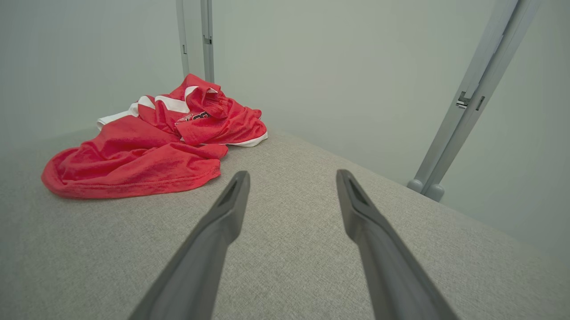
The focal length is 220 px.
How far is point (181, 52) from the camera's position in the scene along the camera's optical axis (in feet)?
2.871

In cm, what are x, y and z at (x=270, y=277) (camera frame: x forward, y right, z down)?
(19.6, -1.3, 10.7)

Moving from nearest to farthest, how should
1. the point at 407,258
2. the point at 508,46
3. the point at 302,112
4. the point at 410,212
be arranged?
the point at 407,258 → the point at 410,212 → the point at 508,46 → the point at 302,112

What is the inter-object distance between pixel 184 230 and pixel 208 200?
47 mm

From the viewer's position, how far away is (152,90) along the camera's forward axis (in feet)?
2.795

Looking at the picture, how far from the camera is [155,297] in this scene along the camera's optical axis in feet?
0.172

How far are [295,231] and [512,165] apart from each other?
0.567 meters

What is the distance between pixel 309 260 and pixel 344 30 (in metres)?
0.610

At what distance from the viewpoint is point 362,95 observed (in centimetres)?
62.6

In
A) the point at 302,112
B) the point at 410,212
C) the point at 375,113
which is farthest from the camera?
the point at 302,112

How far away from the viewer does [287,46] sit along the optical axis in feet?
2.361

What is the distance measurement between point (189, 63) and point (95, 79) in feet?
1.106

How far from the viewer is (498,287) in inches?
8.28

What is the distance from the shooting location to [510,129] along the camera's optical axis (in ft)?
1.530

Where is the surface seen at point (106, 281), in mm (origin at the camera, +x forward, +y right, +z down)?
(184, -156, 107)

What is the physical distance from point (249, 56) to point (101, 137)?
0.640 meters

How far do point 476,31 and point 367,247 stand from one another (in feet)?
1.976

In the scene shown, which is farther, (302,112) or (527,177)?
(302,112)

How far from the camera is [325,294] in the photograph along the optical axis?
186 mm

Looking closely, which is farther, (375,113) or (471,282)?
(375,113)

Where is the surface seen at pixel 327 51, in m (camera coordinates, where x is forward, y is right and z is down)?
(0.645, 0.126, -0.318)

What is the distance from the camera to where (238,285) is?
0.188m

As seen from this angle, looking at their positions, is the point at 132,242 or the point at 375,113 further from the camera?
the point at 375,113
